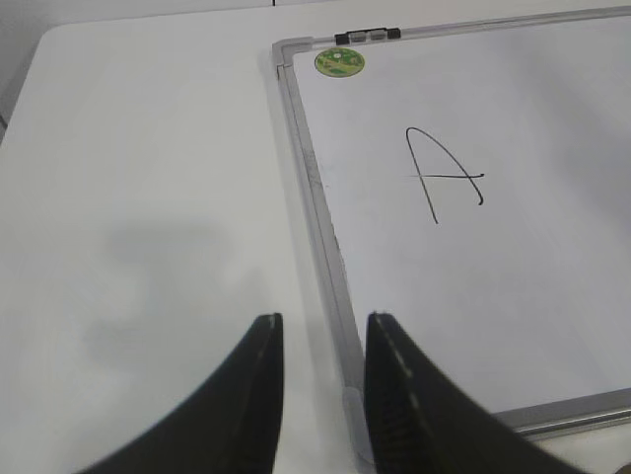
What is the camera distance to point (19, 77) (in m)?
0.649

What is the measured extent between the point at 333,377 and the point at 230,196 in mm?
194

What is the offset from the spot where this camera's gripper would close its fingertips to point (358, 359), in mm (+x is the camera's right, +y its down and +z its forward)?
(28, 63, 224)

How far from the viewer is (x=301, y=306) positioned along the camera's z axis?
1.237 ft

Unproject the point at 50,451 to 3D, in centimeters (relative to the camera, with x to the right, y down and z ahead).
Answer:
(-16.9, 14.7, 31.2)

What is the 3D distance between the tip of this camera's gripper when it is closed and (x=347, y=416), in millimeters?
225

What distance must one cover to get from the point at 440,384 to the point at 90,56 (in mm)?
624

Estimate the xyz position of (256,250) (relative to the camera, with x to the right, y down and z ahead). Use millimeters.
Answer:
(-50, 25, 410)

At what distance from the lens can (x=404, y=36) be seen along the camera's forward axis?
1.997ft

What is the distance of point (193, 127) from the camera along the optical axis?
0.508 metres

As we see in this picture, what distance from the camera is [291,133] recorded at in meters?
0.498

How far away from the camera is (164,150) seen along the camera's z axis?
1.594ft

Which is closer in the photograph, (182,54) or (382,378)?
(382,378)

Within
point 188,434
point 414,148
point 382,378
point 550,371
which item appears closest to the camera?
point 188,434

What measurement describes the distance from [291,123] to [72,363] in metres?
0.297

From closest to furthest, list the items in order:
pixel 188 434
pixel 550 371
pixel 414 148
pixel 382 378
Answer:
pixel 188 434
pixel 382 378
pixel 550 371
pixel 414 148

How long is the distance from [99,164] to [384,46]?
35.5 cm

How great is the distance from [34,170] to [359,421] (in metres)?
0.379

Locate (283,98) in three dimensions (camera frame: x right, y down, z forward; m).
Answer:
(-0.035, -0.135, 0.535)

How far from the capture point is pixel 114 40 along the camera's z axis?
24.01 inches

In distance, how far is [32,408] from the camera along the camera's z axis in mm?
329

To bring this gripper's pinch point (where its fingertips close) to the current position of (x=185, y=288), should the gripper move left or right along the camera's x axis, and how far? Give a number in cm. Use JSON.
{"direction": "left", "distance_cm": 10.6}

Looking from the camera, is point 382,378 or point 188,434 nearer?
point 188,434

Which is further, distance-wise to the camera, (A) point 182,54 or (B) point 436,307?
(A) point 182,54

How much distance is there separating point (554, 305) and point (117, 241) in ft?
1.168

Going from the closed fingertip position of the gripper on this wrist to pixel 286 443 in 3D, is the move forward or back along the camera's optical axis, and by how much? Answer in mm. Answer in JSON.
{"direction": "forward", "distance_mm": 195}

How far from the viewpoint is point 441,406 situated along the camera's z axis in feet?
0.256
